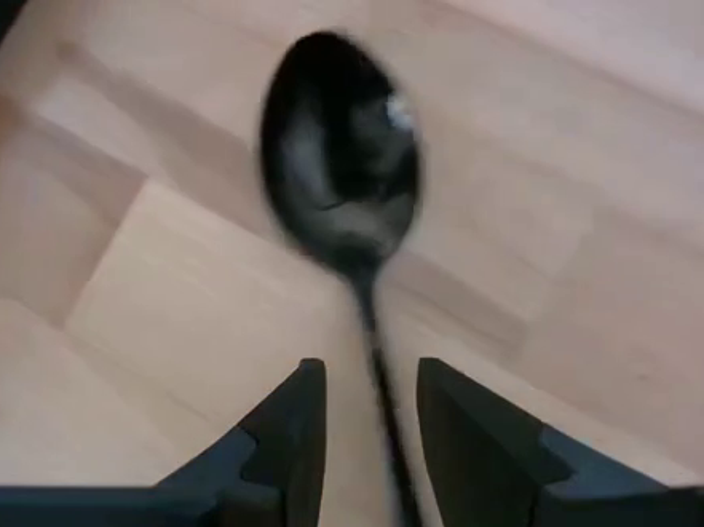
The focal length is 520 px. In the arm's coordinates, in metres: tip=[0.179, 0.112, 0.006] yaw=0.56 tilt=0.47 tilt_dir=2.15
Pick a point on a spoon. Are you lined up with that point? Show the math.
Spoon: at (340, 162)
Going straight down, the gripper lands at: (355, 377)
Offset right in the image: about -0.003 m
Offset up in the image: about 0.055 m
Image right, in the arm's axes = (cos(yaw), sin(yaw)) = (cos(0.56), sin(0.56)) = (0.847, 0.531)
Image up, in the arm's axes = (-sin(yaw), cos(yaw)) = (-0.531, 0.847)
Move = offset right * image right + offset up * image up = -0.003 * (0.847, 0.531) + 0.055 * (-0.531, 0.847) = (-0.032, 0.045) m
New position = tip + move = (0.179, 0.112) + (-0.032, 0.045) = (0.147, 0.157) m
Length of the move = sqrt((-0.032)^2 + 0.045^2) = 0.055 m
Lined up (within 0.02 m)? 0.055 >= 0.02, so no
